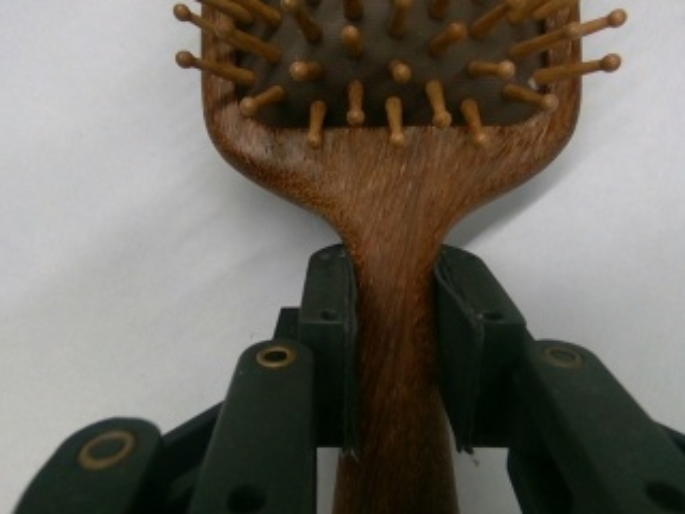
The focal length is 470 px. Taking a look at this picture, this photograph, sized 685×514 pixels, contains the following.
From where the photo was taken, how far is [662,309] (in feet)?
0.353

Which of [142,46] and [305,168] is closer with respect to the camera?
[305,168]

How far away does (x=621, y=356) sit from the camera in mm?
107

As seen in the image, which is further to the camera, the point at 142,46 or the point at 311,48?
the point at 142,46

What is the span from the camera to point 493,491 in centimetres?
9.7

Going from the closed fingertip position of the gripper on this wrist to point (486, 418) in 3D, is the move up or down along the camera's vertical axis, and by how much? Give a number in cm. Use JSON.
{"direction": "down", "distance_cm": 1.9}

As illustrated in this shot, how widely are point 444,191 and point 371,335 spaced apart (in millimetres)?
31

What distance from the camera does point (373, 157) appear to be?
0.092 m

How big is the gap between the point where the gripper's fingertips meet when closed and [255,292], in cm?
3.3

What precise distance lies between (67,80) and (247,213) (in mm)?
71

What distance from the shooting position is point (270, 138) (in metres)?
0.093

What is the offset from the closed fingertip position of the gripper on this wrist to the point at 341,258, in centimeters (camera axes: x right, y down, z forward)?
(-1.0, -0.7, -2.0)

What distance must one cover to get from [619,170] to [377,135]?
6.6 cm

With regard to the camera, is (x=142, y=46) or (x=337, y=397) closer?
(x=337, y=397)

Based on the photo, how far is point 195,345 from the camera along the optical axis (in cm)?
11.8

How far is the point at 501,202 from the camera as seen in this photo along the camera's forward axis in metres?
0.116

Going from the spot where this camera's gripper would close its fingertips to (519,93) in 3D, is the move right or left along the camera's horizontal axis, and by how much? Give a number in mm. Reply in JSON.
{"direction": "right", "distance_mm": 23}

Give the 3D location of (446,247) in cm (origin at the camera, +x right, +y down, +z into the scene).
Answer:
(2.2, -0.2, 9.6)

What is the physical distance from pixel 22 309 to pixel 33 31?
0.086m

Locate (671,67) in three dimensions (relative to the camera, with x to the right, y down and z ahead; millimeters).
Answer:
(84, -49, 118)

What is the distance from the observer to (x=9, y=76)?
140 mm

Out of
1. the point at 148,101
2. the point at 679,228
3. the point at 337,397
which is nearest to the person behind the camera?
the point at 337,397

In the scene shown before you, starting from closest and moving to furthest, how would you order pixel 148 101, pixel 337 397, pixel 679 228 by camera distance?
pixel 337 397, pixel 679 228, pixel 148 101

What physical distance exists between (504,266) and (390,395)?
47mm

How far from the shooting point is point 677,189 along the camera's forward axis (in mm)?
112

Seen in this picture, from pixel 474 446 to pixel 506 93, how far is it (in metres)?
0.065

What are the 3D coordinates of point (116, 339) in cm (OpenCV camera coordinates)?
(-5.9, 2.1, 12.1)
